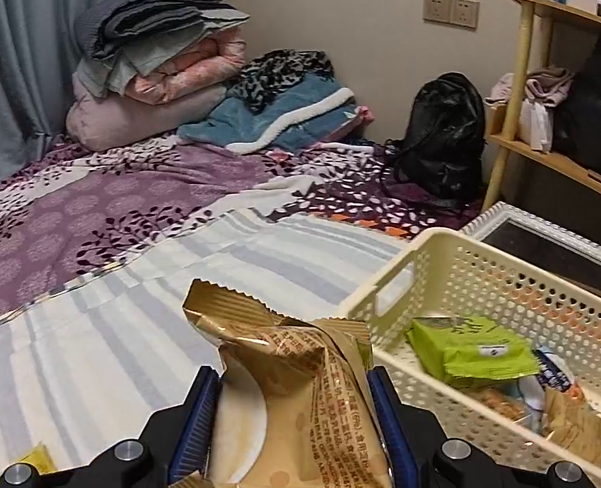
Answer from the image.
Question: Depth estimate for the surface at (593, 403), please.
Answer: 298 mm

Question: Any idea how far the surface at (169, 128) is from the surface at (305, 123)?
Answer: 475 mm

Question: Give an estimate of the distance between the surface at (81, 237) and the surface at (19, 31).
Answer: 897 mm

